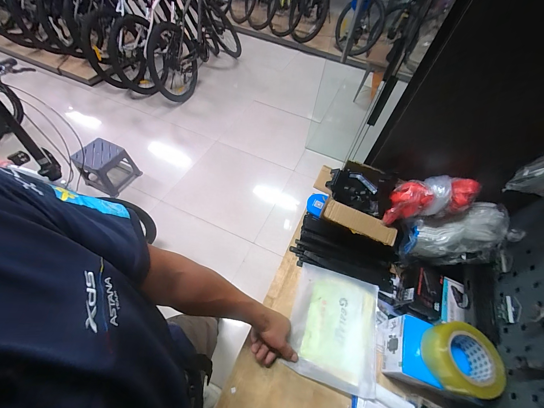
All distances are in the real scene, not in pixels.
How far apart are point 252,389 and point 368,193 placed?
53.5cm

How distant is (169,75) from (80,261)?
248.4 centimetres

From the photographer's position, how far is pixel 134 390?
9.09 inches

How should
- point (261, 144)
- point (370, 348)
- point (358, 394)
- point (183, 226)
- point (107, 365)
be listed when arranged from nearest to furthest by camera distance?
point (107, 365) < point (358, 394) < point (370, 348) < point (183, 226) < point (261, 144)

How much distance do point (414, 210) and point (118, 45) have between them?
2.81m

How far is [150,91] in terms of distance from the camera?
2.19 meters

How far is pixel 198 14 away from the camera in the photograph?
225.2 centimetres

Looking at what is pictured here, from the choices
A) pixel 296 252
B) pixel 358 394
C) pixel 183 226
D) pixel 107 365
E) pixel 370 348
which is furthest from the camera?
pixel 183 226

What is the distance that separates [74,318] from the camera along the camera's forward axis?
196mm

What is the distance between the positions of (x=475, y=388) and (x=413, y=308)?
7.09 inches

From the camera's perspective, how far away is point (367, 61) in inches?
92.88

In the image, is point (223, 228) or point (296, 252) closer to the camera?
point (296, 252)

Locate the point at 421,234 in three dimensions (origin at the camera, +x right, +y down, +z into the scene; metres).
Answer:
(0.361, 0.074, 0.567)

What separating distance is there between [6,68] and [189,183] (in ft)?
3.53

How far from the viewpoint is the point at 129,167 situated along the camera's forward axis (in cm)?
173.7

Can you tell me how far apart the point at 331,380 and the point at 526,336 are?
0.37m

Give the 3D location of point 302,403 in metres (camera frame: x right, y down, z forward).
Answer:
(0.064, 0.420, 0.498)

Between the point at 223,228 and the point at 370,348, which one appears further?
the point at 223,228

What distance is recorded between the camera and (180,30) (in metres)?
2.13

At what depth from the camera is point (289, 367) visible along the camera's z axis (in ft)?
1.75

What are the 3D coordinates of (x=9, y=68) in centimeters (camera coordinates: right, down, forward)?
(-101.1, -51.9, 90.6)

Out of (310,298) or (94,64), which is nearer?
(310,298)

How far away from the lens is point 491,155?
0.53m
